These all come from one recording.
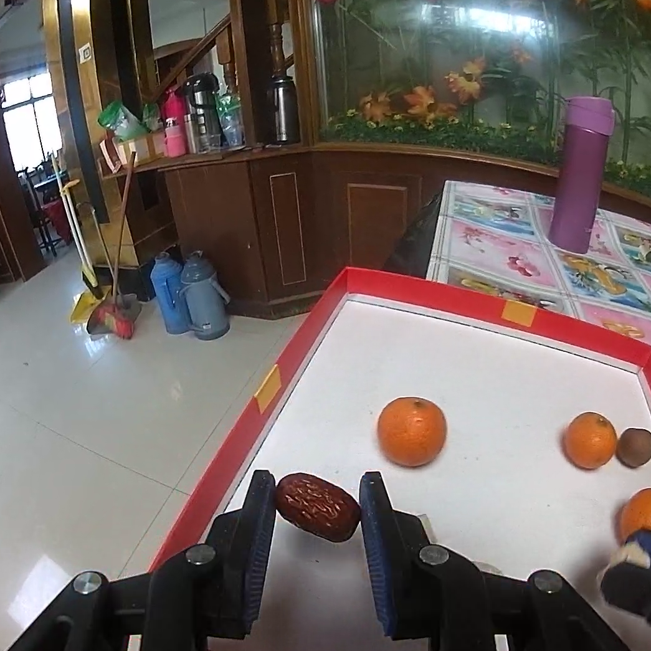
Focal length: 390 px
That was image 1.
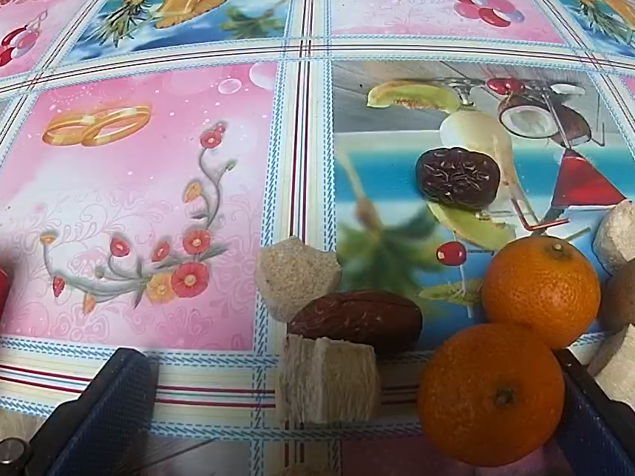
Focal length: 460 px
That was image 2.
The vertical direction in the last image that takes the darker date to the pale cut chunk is down.
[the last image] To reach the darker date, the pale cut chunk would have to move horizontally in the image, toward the right.
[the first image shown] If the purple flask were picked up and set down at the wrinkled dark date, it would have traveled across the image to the left.
